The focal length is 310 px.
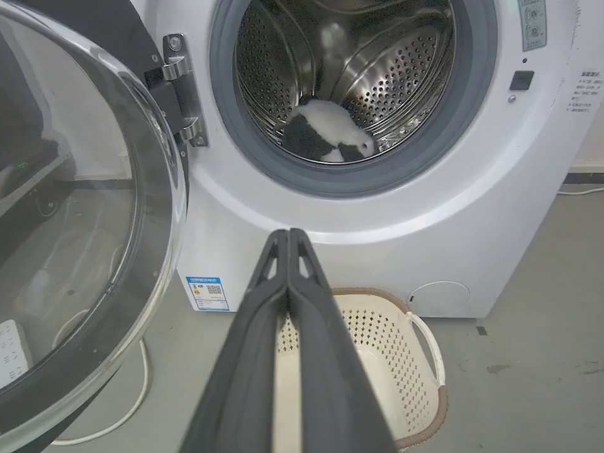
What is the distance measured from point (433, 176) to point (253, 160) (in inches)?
10.31

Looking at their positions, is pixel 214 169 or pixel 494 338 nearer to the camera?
pixel 214 169

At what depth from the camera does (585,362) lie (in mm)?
576

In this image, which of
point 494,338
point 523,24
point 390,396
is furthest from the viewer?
point 494,338

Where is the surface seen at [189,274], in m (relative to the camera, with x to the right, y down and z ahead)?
(-0.215, 0.093, 0.587)

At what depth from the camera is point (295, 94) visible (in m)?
0.739

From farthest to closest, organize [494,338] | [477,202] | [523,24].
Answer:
[494,338]
[477,202]
[523,24]

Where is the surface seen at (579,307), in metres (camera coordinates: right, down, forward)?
(0.605, 0.177, 0.667)

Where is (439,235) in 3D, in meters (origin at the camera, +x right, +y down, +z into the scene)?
(0.217, 0.015, 0.492)

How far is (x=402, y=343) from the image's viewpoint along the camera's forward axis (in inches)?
20.64

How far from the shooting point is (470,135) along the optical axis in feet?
1.336

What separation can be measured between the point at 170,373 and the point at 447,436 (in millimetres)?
505

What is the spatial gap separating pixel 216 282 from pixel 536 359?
0.633 metres

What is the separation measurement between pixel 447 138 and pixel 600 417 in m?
0.546

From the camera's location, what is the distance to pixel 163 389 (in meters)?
0.574

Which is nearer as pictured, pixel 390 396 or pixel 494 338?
pixel 390 396

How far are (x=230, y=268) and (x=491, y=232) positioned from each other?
1.447 ft

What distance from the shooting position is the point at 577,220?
2.895 ft

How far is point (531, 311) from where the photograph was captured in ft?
2.201

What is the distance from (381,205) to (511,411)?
16.57 inches

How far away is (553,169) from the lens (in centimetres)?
40.6

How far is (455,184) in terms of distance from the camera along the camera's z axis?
1.480 ft
